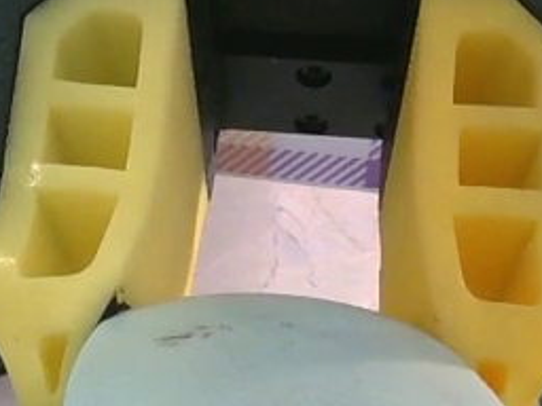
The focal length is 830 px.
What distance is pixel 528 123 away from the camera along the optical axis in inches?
3.93

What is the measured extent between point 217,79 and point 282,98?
17mm

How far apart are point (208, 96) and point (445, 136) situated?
49 mm

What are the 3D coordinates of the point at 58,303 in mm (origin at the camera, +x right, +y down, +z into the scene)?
(-24, 11, 96)

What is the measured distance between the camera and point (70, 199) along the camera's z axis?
10.1 centimetres

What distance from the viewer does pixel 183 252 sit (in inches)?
4.85

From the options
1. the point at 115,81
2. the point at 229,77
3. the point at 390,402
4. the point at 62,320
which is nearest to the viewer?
the point at 390,402

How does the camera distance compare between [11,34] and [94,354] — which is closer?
[94,354]

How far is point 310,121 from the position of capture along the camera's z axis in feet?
0.530

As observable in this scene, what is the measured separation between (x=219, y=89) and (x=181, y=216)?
0.035 m

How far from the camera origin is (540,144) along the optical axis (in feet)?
0.329

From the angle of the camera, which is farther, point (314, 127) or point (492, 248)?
point (314, 127)

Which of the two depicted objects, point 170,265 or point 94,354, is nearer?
point 94,354

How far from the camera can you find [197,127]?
0.414ft

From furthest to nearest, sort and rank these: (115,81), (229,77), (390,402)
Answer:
(229,77)
(115,81)
(390,402)

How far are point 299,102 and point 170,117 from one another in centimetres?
5.3

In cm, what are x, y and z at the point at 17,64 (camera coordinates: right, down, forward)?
(-3.2, -1.7, 10.5)

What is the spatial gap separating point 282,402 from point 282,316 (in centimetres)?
1.9

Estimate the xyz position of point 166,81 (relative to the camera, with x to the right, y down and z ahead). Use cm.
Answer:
(-1.3, -1.5, 10.4)

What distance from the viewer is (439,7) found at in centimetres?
10.3

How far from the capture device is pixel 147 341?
8.1 cm

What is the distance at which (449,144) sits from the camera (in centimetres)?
10.0
